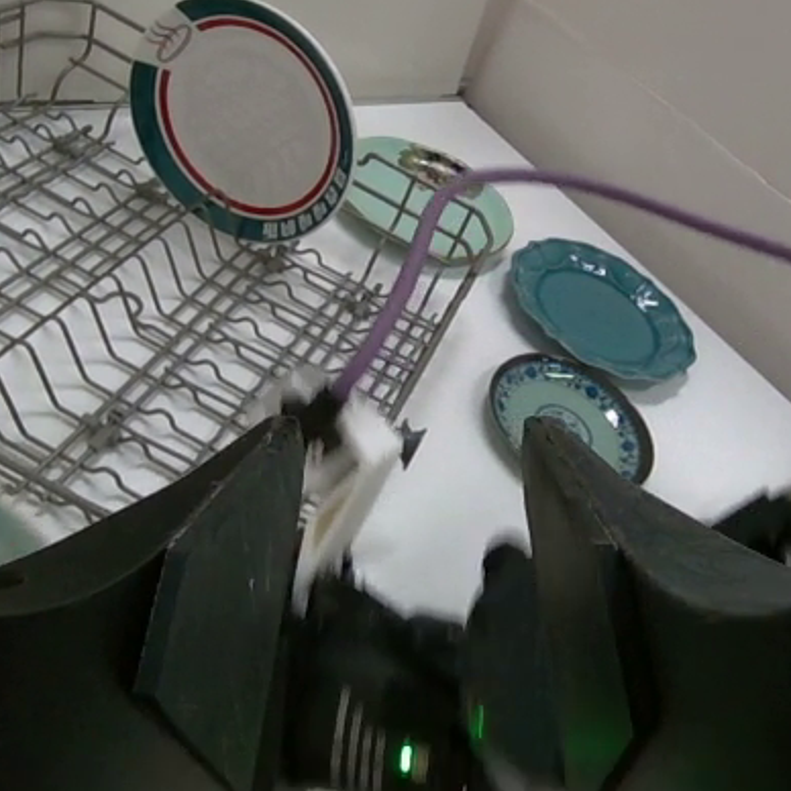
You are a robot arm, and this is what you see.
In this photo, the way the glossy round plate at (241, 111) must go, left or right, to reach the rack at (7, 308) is left.
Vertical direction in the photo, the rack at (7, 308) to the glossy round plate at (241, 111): up.
